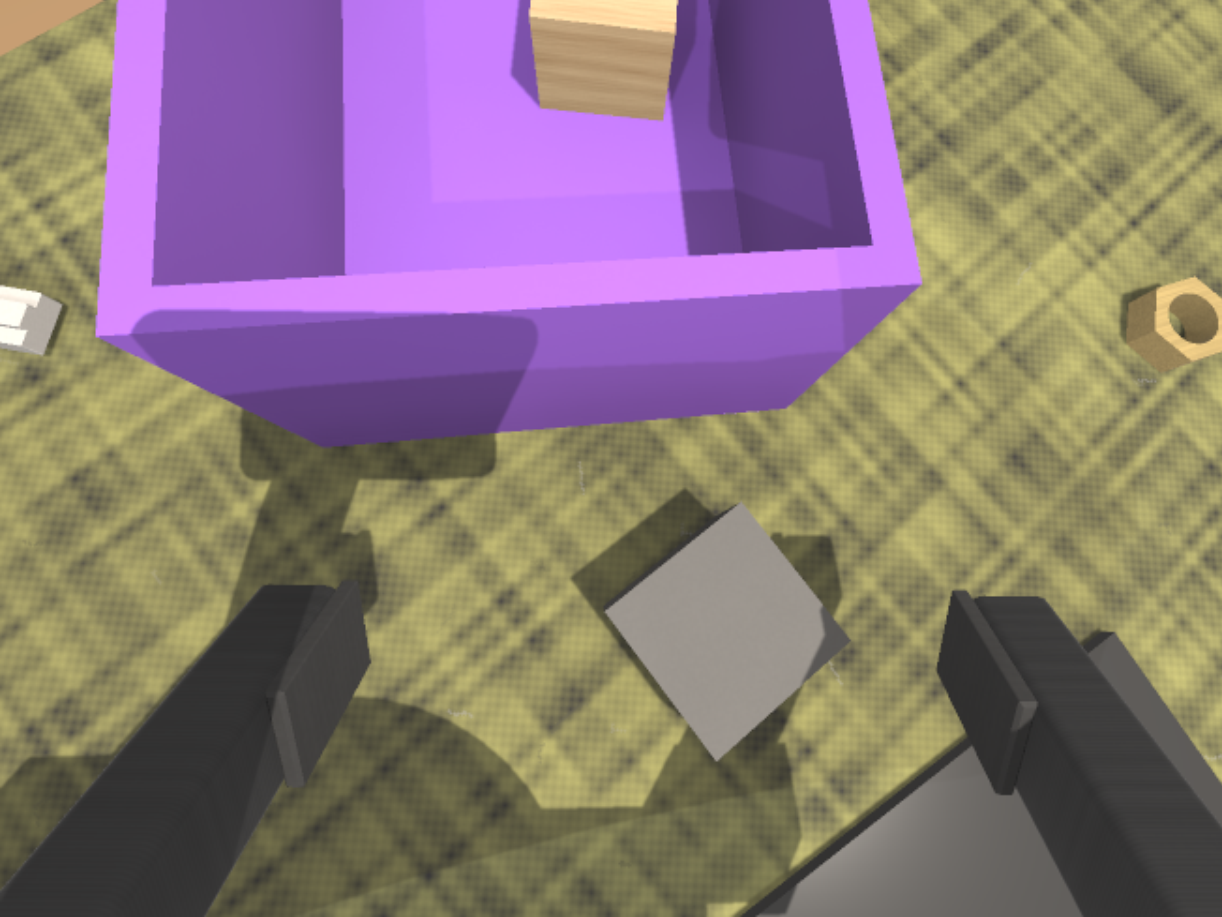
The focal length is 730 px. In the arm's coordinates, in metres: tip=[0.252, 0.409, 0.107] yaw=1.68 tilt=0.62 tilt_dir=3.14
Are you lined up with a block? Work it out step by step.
Block: pixel (726, 627)
Where the gripper would land if lowered straight down: (647, 618)
Offset right in the picture ≈ 0.014 m
Offset up in the picture ≈ -0.001 m
Picture right, in the arm's axes = (cos(yaw), sin(yaw)) = (cos(1.68), sin(1.68)) = (-0.109, 0.994)
Picture up, in the arm's axes = (-sin(yaw), cos(yaw)) = (-0.994, -0.109)
Move = offset right × picture right + offset up × picture up = 0.014 × (-0.109, 0.994) + (-0.001) × (-0.994, -0.109) = (-0.001, 0.014) m
New position = tip + move = (0.252, 0.409) + (-0.001, 0.014) = (0.251, 0.423) m
Distance to move = √((-0.001)² + 0.014²) = 0.014 m
Lined up (within 0.02 m)? 0.014 < 0.02, so yes
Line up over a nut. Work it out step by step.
Nut: pixel (1194, 317)
Where the gripper would land if lowered straight down: (647, 618)
Offset right in the picture ≈ 0.137 m
Offset up in the picture ≈ 0.074 m
Picture right, in the arm's axes = (cos(yaw), sin(yaw)) = (cos(1.68), sin(1.68)) = (-0.109, 0.994)
Picture up, in the arm's axes = (-sin(yaw), cos(yaw)) = (-0.994, -0.109)
Move = offset right × picture right + offset up × picture up = 0.137 × (-0.109, 0.994) + 0.074 × (-0.994, -0.109) = (-0.088, 0.128) m
New position = tip + move = (0.252, 0.409) + (-0.088, 0.128) = (0.164, 0.537) m
Distance to move = √((-0.088)² + 0.128²) = 0.155 m
Lined up before moving (within 0.02 m)? 0.155 ≥ 0.02, so no
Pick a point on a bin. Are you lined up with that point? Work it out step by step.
Bin: pixel (448, 156)
Where the gripper would land if lowered straight down: (647, 618)
Offset right in the picture ≈ -0.048 m
Offset up in the picture ≈ 0.104 m
Picture right, in the arm's axes = (cos(yaw), sin(yaw)) = (cos(1.68), sin(1.68)) = (-0.109, 0.994)
Picture up, in the arm's axes = (-sin(yaw), cos(yaw)) = (-0.994, -0.109)
Move = offset right × picture right + offset up × picture up = -0.048 × (-0.109, 0.994) + 0.104 × (-0.994, -0.109) = (-0.098, -0.059) m
New position = tip + move = (0.252, 0.409) + (-0.098, -0.059) = (0.154, 0.350) m
Distance to move = √((-0.098)² + (-0.059)²) = 0.114 m
Lined up (within 0.02 m)? 0.114 ≥ 0.02, so no
